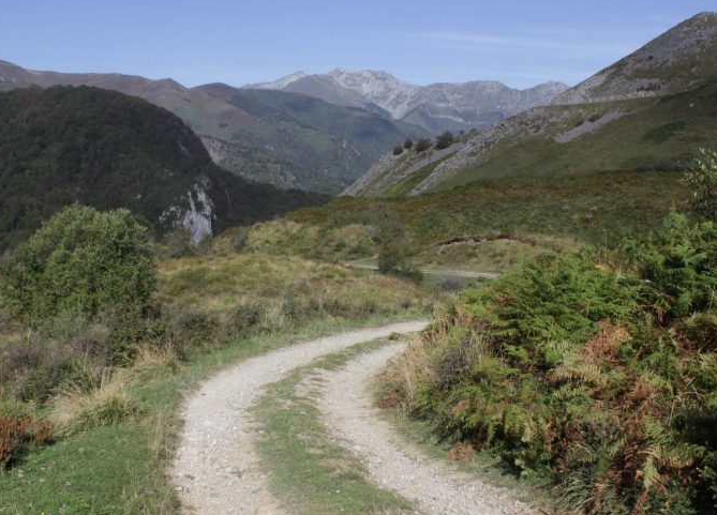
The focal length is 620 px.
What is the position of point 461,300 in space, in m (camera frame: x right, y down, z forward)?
(1.89, 0.79, 11.37)

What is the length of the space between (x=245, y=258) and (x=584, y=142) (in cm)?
4938

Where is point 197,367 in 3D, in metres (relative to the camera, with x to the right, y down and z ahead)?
(-3.43, 2.36, 13.14)

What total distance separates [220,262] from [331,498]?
31.5 metres

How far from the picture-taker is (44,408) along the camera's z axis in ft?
32.6

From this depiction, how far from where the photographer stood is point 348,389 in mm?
11977

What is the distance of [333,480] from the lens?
6.84 meters

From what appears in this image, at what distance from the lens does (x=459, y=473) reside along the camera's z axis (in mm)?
7179

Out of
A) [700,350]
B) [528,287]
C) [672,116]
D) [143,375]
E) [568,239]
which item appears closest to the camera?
[700,350]

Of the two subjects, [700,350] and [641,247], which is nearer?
[700,350]

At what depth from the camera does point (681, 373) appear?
655cm

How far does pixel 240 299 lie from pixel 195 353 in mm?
12001

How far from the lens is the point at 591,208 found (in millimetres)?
43648

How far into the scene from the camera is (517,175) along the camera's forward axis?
69737 millimetres

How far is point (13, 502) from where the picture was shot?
5.50 metres

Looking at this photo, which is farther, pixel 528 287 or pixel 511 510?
pixel 528 287

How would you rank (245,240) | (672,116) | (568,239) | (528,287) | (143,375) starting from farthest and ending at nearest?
(672,116) > (245,240) > (568,239) > (143,375) > (528,287)

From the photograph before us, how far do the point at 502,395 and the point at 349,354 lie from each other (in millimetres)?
7576

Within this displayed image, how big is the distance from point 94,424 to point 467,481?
207 inches

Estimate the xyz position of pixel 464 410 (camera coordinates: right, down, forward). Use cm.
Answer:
(134, 194, 779)

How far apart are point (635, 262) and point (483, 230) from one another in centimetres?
3555

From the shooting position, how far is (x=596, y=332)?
7863 mm

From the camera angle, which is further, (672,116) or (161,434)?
(672,116)
